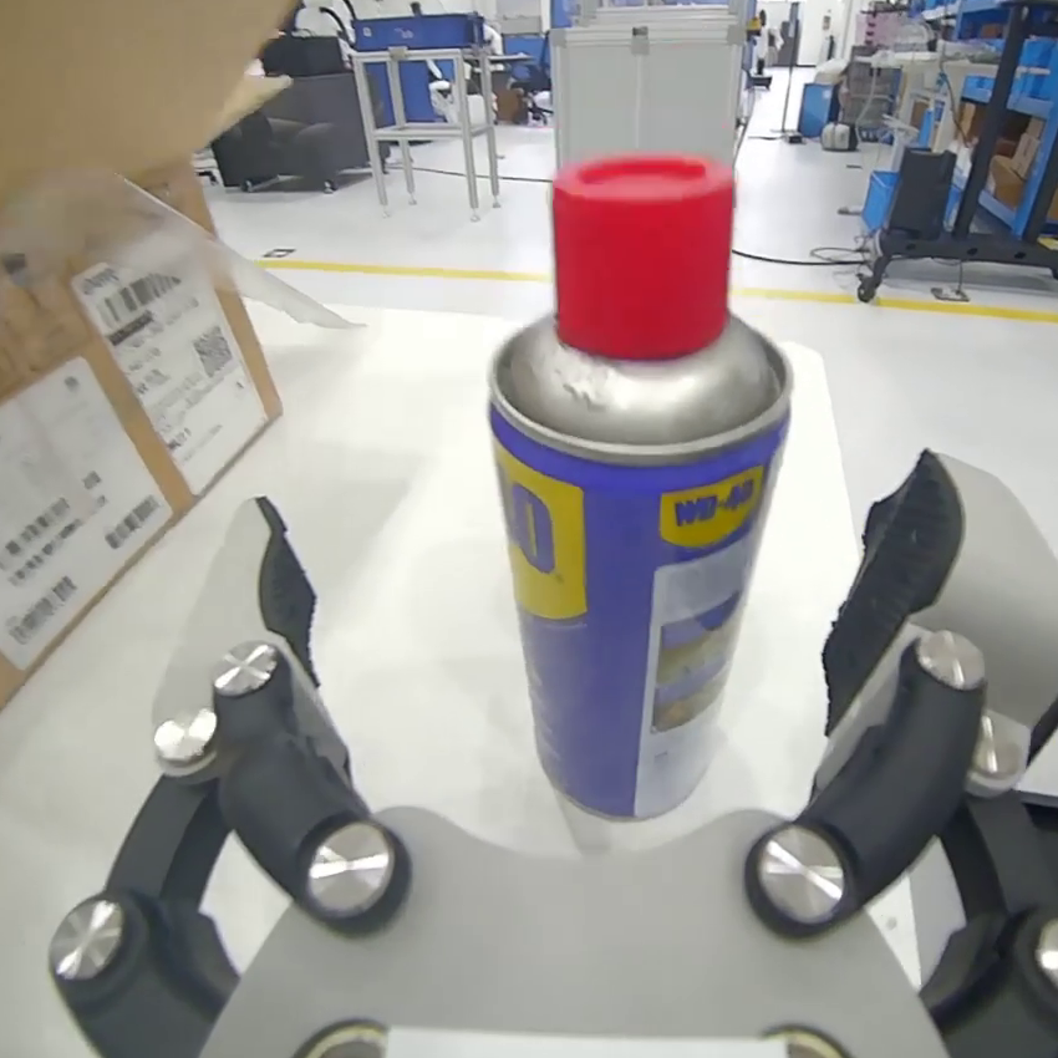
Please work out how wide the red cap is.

~29mm

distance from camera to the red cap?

~94mm

